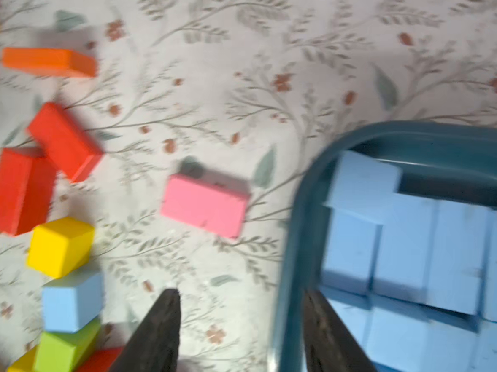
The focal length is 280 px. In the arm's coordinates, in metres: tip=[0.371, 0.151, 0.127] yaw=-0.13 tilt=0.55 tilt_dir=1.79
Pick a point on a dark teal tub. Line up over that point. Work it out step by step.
Dark teal tub: at (291, 249)
Where the gripper would land: (275, 229)
Gap right in the picture ≈ 0.013 m
Gap up in the picture ≈ 0.006 m (as if seen from straight overhead; perspective puts the point's pixel below the landing spot)
Picture right, in the arm's axes = (cos(yaw), sin(yaw)) = (cos(-0.13), sin(-0.13)) = (0.992, -0.130)
Picture up, in the arm's axes = (-sin(yaw), cos(yaw)) = (0.130, 0.992)
Move = gap right × picture right + gap up × picture up = 0.013 × (0.992, -0.130) + 0.006 × (0.130, 0.992) = (0.014, 0.004) m
Target = tip + move = (0.371, 0.151) + (0.014, 0.004) = (0.385, 0.155) m
Length of the move = √(0.014² + 0.004²) = 0.015 m
Lined up to begin with (within 0.02 m)? 0.015 < 0.02, so yes
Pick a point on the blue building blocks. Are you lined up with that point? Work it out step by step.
Blue building blocks: at (444, 249)
Where the gripper would land: (275, 229)
Gap right in the picture ≈ 0.101 m
Gap up in the picture ≈ -0.002 m
Picture right, in the arm's axes = (cos(yaw), sin(yaw)) = (cos(-0.13), sin(-0.13)) = (0.992, -0.130)
Picture up, in the arm's axes = (-sin(yaw), cos(yaw)) = (0.130, 0.992)
Move = gap right × picture right + gap up × picture up = 0.101 × (0.992, -0.130) + (-0.002) × (0.130, 0.992) = (0.100, -0.015) m
Target = tip + move = (0.371, 0.151) + (0.100, -0.015) = (0.471, 0.136) m
Length of the move = √(0.100² + (-0.015)²) = 0.101 m
Lined up (within 0.02 m)? 0.101 ≥ 0.02, so no
